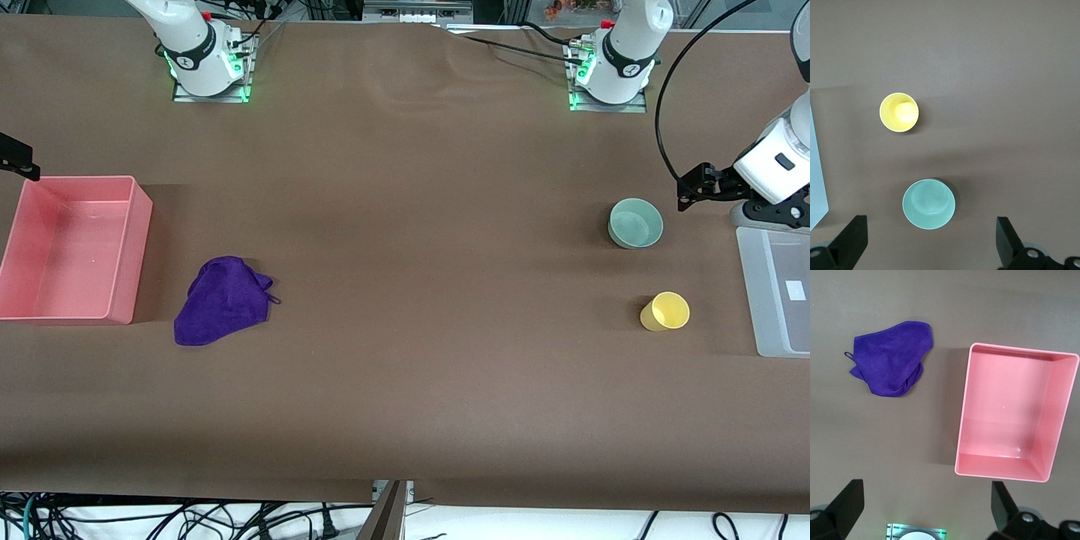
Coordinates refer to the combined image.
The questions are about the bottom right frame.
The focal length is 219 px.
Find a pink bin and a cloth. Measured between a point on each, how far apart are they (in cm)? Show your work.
Pink bin: pixel (1055, 422), depth ≈ 53.0 cm
Cloth: pixel (890, 365), depth ≈ 56.9 cm
Gap in the image plane ≈ 43.8 cm
Depth gap = 56.9 - 53.0 = 3.9 cm
Straight-line distance = √(gap in the image plane² + depth gap²) = √(43.8² + 3.9²) = 44.0 cm
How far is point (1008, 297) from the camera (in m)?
0.531
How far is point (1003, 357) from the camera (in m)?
0.567
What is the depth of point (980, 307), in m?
0.537
